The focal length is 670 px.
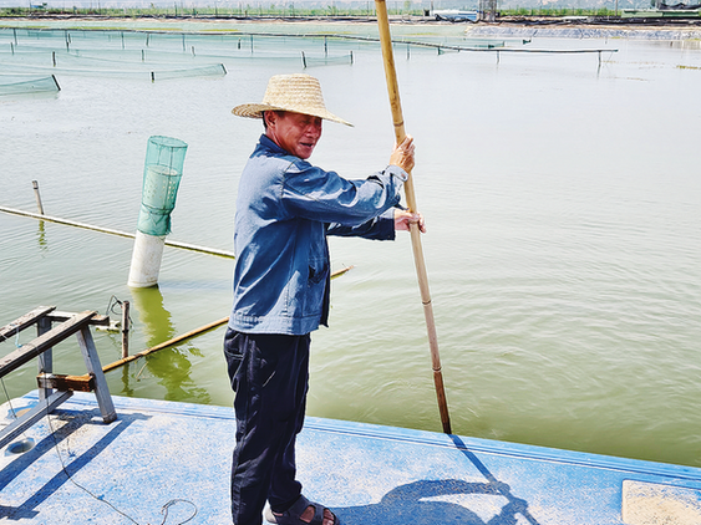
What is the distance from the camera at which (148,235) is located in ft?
22.9

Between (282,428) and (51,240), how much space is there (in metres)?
6.95

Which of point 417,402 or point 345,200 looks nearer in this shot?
point 345,200

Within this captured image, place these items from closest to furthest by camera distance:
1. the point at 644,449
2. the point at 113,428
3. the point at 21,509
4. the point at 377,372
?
1. the point at 21,509
2. the point at 113,428
3. the point at 644,449
4. the point at 377,372

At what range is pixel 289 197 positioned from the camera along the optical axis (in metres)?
2.53

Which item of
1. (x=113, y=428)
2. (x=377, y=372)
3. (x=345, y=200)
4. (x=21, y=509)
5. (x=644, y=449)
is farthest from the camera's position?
(x=377, y=372)

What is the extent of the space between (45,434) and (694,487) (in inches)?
132

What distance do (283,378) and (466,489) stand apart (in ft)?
3.82

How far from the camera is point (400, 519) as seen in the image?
9.95ft

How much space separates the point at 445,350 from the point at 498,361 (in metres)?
0.50

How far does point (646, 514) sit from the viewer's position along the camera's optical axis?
300 cm

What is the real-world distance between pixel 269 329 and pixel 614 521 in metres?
1.79

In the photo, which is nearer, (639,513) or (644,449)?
(639,513)

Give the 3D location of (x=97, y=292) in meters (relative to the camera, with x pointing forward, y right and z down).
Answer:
(7.12, -2.68, 0.32)

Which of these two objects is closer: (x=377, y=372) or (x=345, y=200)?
(x=345, y=200)

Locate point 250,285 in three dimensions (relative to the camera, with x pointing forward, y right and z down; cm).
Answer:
(265, -39, 9)

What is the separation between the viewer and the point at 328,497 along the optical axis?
320 centimetres

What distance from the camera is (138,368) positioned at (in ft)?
18.7

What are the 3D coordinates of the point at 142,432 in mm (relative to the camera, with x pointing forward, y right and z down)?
(3676, -1138, 931)

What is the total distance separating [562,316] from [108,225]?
6.28 meters

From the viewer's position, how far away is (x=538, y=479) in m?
3.29

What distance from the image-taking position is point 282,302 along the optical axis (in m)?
2.62

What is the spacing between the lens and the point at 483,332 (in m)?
6.39
